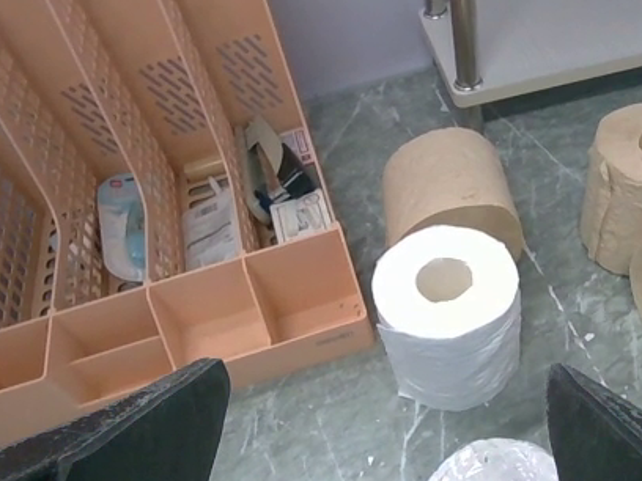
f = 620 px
A person stands in front of the camera, facing it. Which of their hands, left or right, is nearer to the white roll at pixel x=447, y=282? left
After turning this image 90 degrees to the left, is the white roll in the bottom or top half? top
